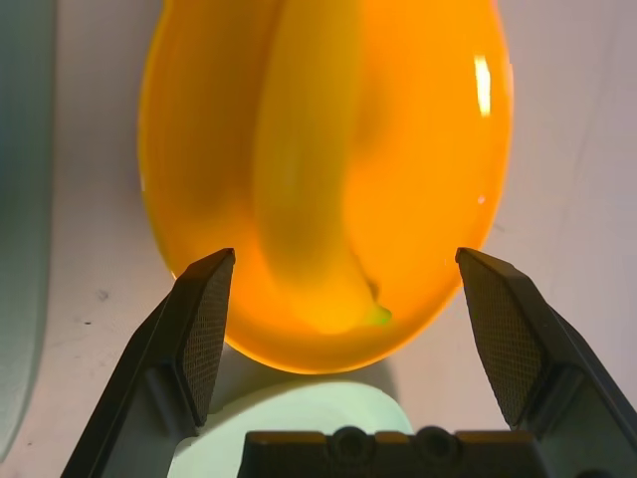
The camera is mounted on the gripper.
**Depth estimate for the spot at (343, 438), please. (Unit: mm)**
64 mm or so.

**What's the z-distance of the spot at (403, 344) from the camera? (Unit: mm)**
I'd say 198 mm.

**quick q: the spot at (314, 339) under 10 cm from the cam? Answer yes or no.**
No.

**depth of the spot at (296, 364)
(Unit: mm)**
174 mm.

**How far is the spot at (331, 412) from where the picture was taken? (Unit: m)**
Close to 0.199 m.

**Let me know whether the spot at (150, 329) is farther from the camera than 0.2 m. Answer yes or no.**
No.

